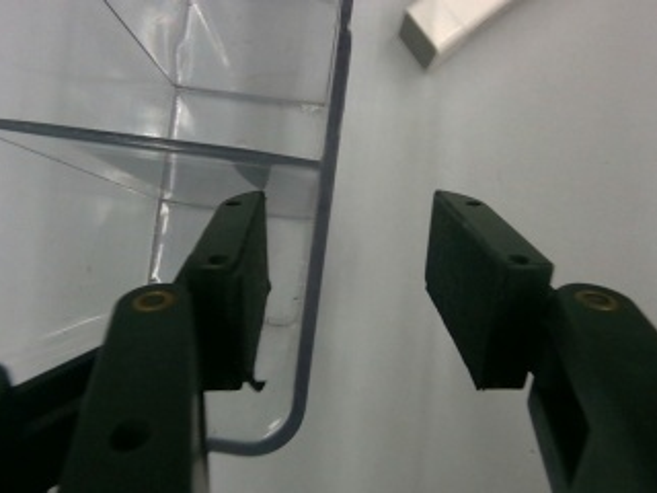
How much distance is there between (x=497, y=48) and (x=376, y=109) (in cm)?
5.2

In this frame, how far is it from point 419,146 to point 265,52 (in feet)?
0.222

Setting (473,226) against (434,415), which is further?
(434,415)

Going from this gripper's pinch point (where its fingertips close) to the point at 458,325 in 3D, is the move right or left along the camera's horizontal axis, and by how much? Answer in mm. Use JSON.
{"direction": "right", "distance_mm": 24}

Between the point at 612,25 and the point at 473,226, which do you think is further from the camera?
the point at 612,25

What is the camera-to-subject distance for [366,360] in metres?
0.168

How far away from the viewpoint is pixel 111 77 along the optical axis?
163mm

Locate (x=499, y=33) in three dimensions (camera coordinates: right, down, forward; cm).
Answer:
(6.5, -8.0, 16.9)

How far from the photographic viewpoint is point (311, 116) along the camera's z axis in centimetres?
16.7

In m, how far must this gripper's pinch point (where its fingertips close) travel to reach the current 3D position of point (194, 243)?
0.078

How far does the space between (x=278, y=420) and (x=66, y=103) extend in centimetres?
15.4

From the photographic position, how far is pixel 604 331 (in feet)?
0.215

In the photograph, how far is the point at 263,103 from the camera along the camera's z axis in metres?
0.166

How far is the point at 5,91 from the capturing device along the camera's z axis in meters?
0.162

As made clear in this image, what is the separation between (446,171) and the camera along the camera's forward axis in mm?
169

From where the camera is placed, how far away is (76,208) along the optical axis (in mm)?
163

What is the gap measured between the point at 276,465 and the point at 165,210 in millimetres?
105

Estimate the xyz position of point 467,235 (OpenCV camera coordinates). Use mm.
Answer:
(26, -2, 86)

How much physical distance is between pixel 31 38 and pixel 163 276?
0.101 m

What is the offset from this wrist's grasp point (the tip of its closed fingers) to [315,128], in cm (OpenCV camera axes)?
(-0.7, -4.0, 5.9)

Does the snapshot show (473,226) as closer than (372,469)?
Yes

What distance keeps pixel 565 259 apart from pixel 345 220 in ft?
0.279

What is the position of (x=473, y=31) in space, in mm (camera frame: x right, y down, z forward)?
(52, -77, 160)

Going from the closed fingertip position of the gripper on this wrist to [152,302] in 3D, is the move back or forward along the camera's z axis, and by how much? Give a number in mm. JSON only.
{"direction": "back", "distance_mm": 36}

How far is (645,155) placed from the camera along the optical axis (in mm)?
172
